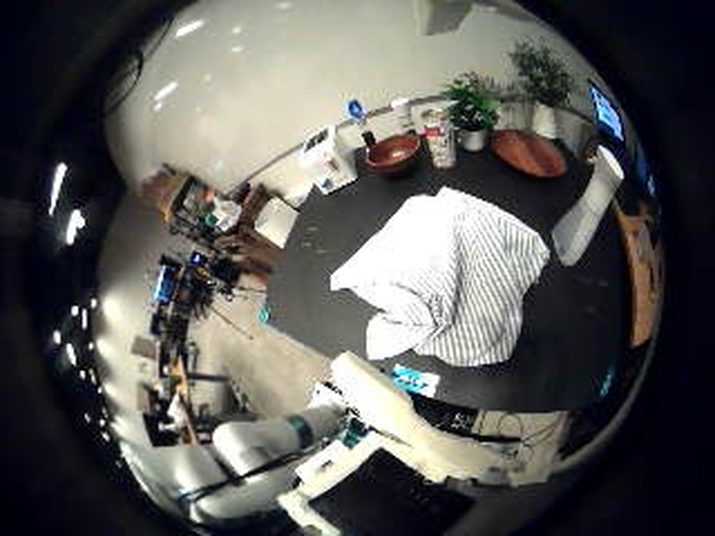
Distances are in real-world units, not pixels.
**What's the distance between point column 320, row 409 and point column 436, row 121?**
about 826 mm

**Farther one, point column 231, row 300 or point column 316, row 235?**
point column 231, row 300

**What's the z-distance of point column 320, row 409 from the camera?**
about 363 mm

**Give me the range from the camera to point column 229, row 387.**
about 1723 mm

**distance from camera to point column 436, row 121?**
about 326 mm

